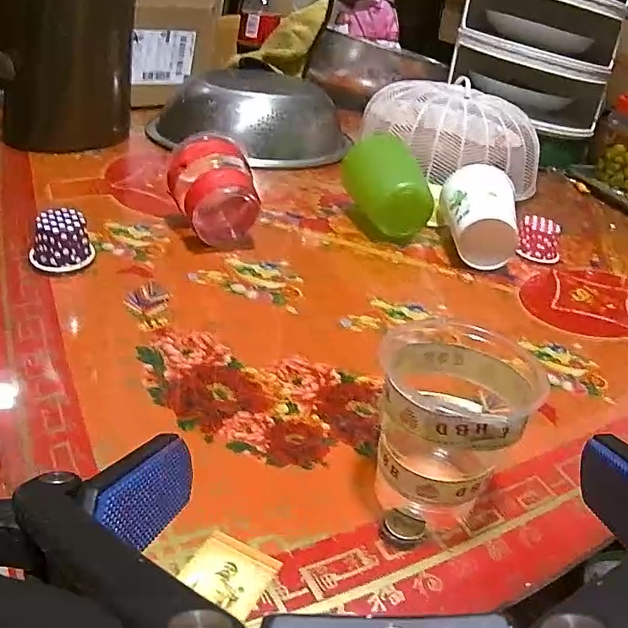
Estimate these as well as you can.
Prompt: Supposing the image were spun a quarter turn four times, would the red cup near [214, 190] lie to the left or right of the white paper cup near [483, 215]?
Response: Left

Prompt: Would a camera move just long enough to touch the steel colander be too short to touch the coin near [404, 528]?
Response: No

Prompt: Tracing a straight line with your finger from the brown jug toward the red cup near [214, 190], do you move right or left?
Response: Right

Prompt: Which direction, right or left, would the steel colander need to go to end up on the other side of the green cup near [387, 186] as seen by the camera?
Response: Right

Prompt: Would `dist(the red cup near [214, 190]) < dist(the coin near [404, 528])` evaluate to true, with dist measured from the camera?
Response: No

Prompt: Would a stick that only spans the distance from the camera to the red cup near [214, 190] be long enough to touch the steel colander from the camera?
Response: No

